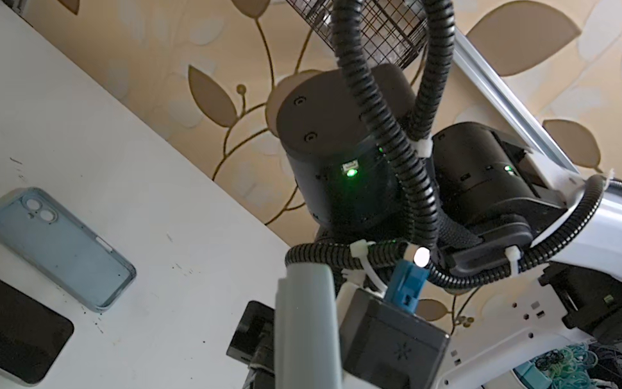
[request] What's the camera depth reading for the empty pale-blue case located at column 60, row 250?
[reply] Approx. 47.4 centimetres
[request] Distance from the surface at column 535, row 129 to the empty pale-blue case located at column 60, row 250?
[reply] Approx. 65.9 centimetres
[request] Is the surface at column 530, row 136 nearer the camera than the surface at column 269, row 185 is?
[reply] Yes
[request] what is distance of the surface at column 535, row 129 to the camera
[reply] Approx. 65.6 centimetres
